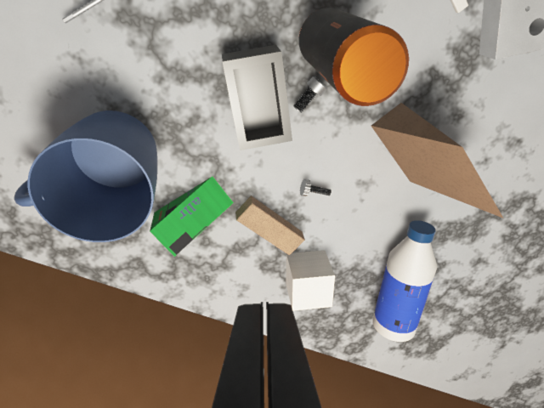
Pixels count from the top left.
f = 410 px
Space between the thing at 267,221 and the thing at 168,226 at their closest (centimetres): 0.9
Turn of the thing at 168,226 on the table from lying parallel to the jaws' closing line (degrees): 31
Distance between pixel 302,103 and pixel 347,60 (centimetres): 13.7
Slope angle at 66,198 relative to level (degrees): 86
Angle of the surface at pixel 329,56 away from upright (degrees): 0
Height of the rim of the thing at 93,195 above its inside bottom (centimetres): 8.8
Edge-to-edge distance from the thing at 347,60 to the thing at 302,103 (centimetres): 0.8
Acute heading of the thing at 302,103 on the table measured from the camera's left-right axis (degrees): 50
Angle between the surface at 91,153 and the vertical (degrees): 90
